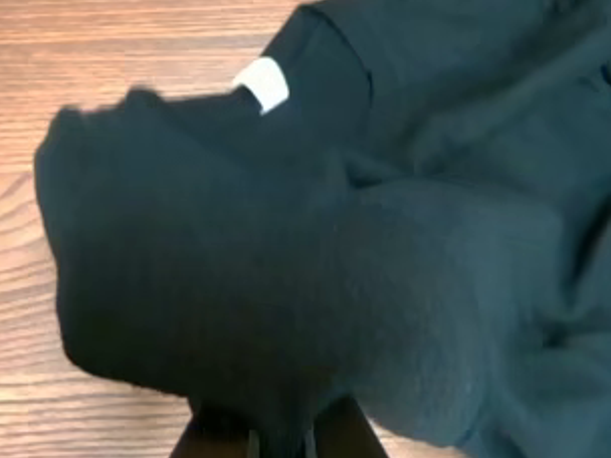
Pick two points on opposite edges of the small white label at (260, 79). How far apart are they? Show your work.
Actual size ≈ 3.4 cm
Edge pixels: (247, 66), (282, 101)
Size in the image = √((282 − 247)² + (101 − 66)²) = 49 px
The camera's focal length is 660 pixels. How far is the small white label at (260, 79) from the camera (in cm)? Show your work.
Distance from the camera = focal length × actual size ÷ size in the image = 660 × 3.4 ÷ 49 = 45.8 cm
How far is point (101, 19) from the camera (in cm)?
44.6
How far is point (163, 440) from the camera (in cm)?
37.5
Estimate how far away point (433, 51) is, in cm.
44.9
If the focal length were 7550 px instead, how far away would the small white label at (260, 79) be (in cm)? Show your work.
Distance from the camera = focal length × actual size ÷ size in the image = 7550 × 3.4 ÷ 49 = 523.9 cm
